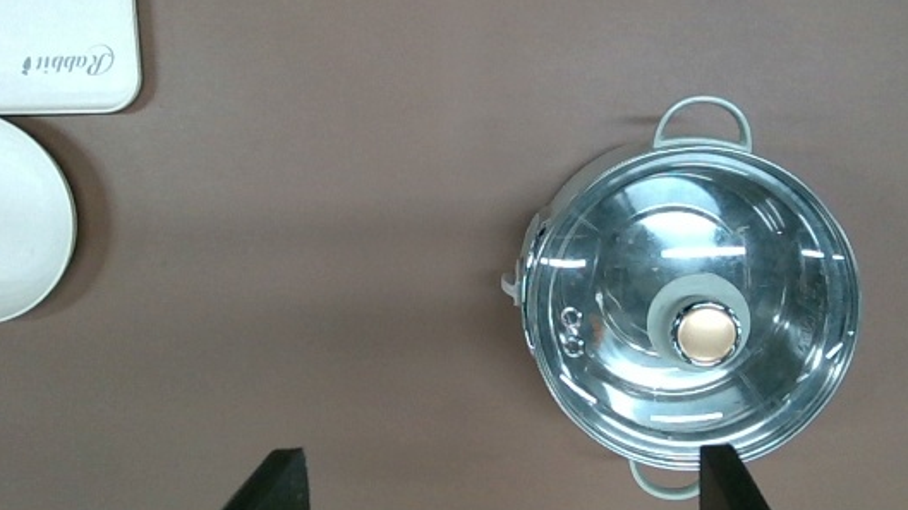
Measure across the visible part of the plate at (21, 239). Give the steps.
Physical size ~ 15.2 cm
Edge pixels: (36, 141), (36, 306)
Apparent size = 306 - 141 = 165 px
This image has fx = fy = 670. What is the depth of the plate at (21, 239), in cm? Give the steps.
Depth = focal length * physical size / apparent size = 670 * 15.2 / 165 = 61.7 cm
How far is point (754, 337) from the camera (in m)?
0.567
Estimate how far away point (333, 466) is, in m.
0.641
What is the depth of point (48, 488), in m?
0.654
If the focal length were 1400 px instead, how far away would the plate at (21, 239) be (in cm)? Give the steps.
Depth = focal length * physical size / apparent size = 1400 * 15.2 / 165 = 129.0 cm
